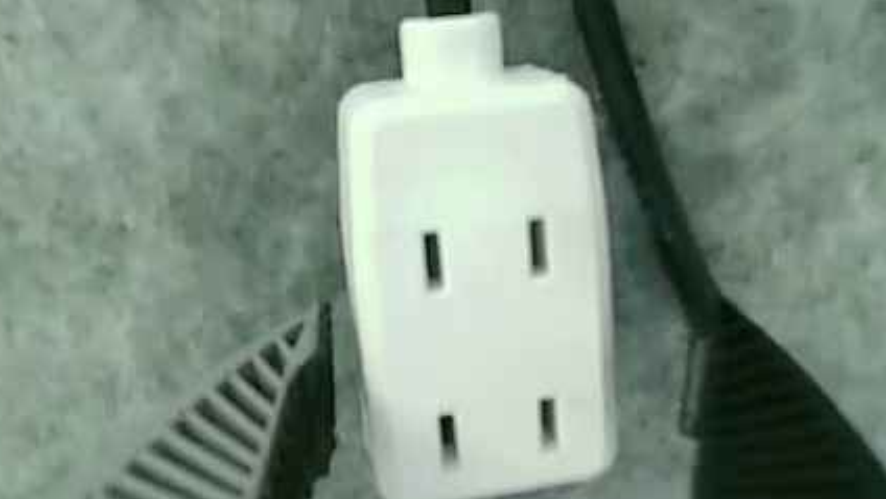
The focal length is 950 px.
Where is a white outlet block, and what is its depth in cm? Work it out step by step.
Pixel: (479, 289)
Edge pixels: (450, 16), (504, 493)
Size in the image = sqrt((504 - 450)^2 + (493 - 16)^2) = 480 px
Real size ≈ 5.5 cm
Depth = focal length * real size / size in the image = 950 * 5.5 / 480 = 10.9 cm
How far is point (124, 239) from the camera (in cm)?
12.4
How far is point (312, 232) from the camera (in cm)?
12.8
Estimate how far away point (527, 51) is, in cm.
12.9
